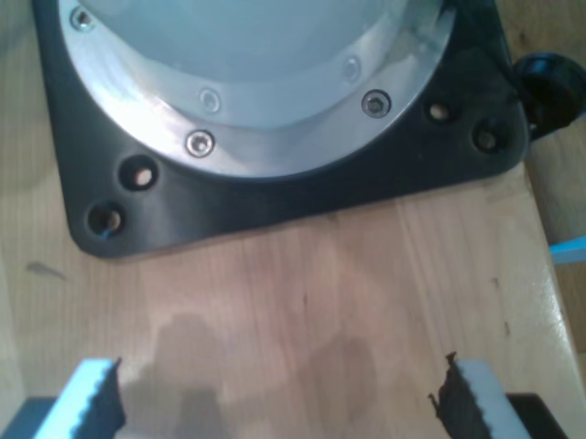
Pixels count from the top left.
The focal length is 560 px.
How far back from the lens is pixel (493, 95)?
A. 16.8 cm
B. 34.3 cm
A
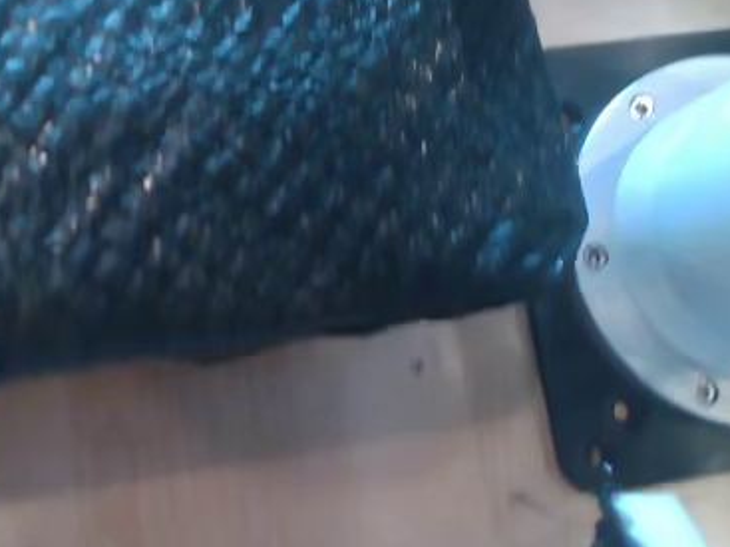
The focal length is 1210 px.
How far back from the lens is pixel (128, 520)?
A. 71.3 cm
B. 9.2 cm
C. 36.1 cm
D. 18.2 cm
C
